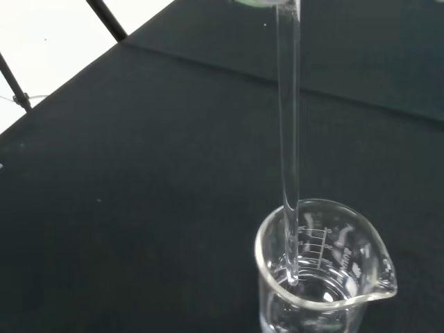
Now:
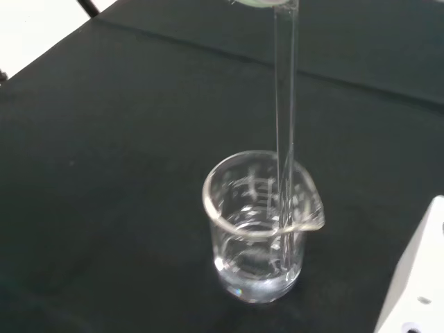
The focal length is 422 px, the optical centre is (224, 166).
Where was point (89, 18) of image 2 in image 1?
[116, 42]
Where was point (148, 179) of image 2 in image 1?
[181, 217]
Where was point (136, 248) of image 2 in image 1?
[169, 299]
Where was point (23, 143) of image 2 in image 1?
[47, 176]
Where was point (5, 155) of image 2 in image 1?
[29, 189]
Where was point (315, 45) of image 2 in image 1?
[355, 69]
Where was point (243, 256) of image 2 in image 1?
[299, 326]
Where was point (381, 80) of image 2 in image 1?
[431, 108]
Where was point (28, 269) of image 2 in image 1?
[52, 321]
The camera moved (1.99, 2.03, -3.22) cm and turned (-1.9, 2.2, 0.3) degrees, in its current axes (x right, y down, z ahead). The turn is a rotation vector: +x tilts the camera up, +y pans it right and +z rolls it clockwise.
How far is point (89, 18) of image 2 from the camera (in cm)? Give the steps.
Match in image 1: (116, 42)
Lens distortion: small
With the camera's turn undone = (116, 42) rotated by (1.9, -2.2, -0.3) degrees = (97, 26)
Disparity in x = 97 − 89 = 8 px, too small to triangulate
Estimated depth ≈ 61.3 cm
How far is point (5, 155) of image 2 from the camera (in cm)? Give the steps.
Match in image 1: (29, 189)
Lens distortion: small
With the camera's turn undone = (29, 189) rotated by (1.9, -2.2, -0.3) degrees = (9, 176)
Disparity in y = 176 − 155 = 21 px
Pixels from centre = 176 − 166 = 10 px
Depth = (focal length × move down − pixels from centre × move ahead) ÷ disparity = (422 × 2.03 − 10 × (-3.22)) ÷ 21 = (856.66 − (-32.2)) ÷ 21 = 888.86 ÷ 21 = 42.3 cm
